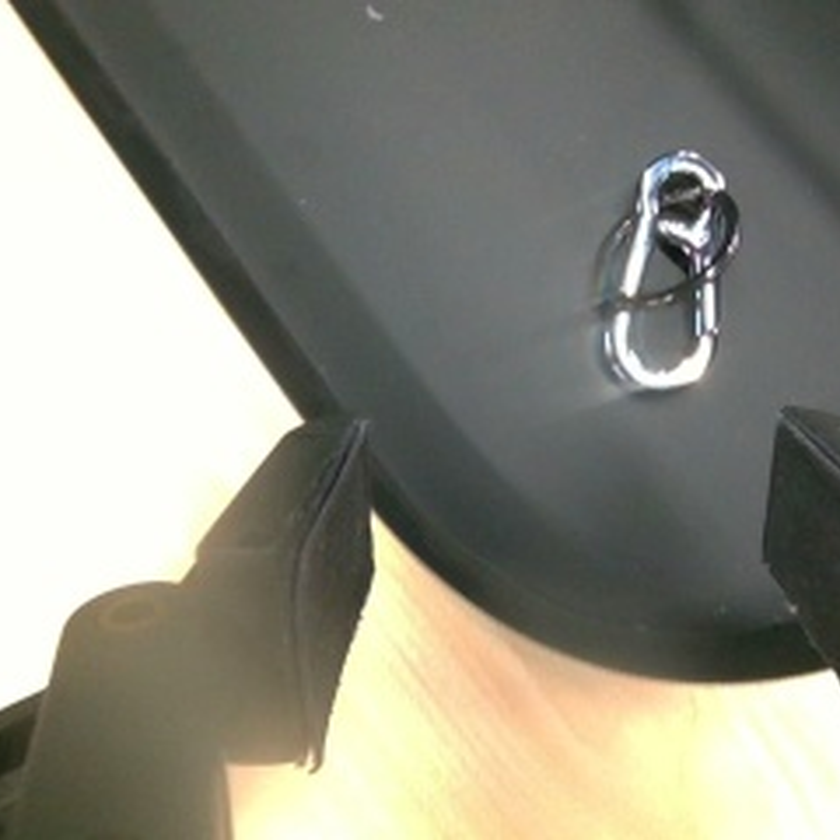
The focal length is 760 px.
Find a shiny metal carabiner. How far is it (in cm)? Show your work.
Position in the image: (680, 218)
Edges: (641, 385), (691, 152)
Size in pixels = √((691 - 641)² + (385 - 152)²) = 238 px
Actual size ≈ 5.1 cm
Distance = focal length × actual size / size in pixels = 760 × 5.1 / 238 = 16.3 cm
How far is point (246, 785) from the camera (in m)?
0.161
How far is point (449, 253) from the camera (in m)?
0.165
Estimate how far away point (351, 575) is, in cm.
9.1
